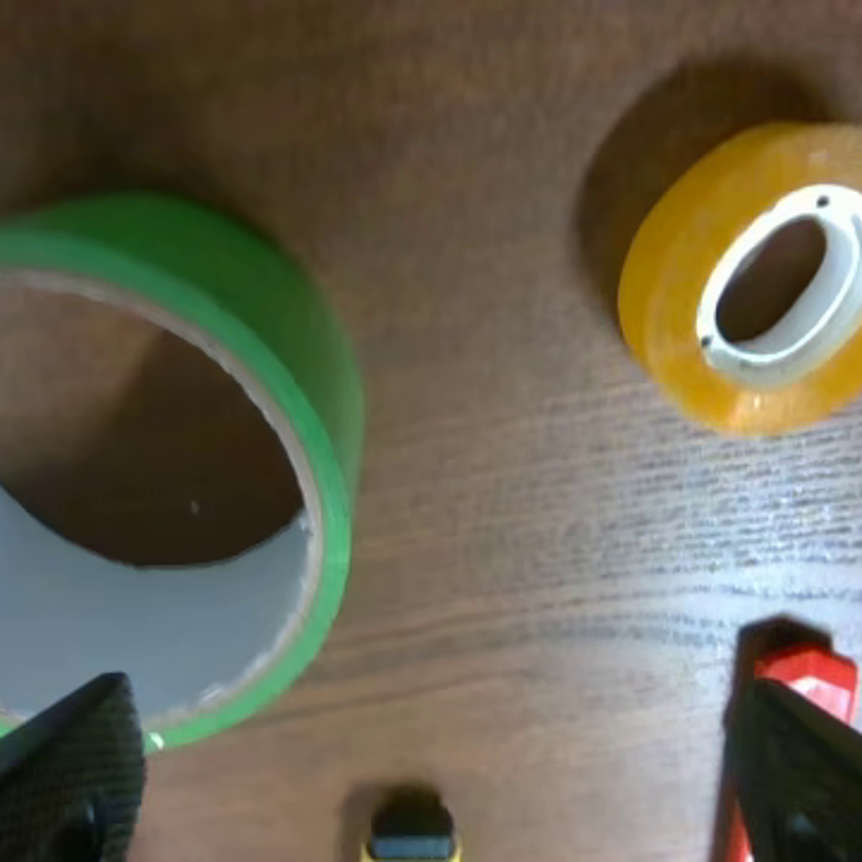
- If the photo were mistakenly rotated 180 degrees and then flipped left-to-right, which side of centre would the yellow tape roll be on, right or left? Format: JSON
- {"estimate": "right"}
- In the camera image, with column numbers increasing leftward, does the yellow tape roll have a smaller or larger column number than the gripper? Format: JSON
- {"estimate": "smaller"}
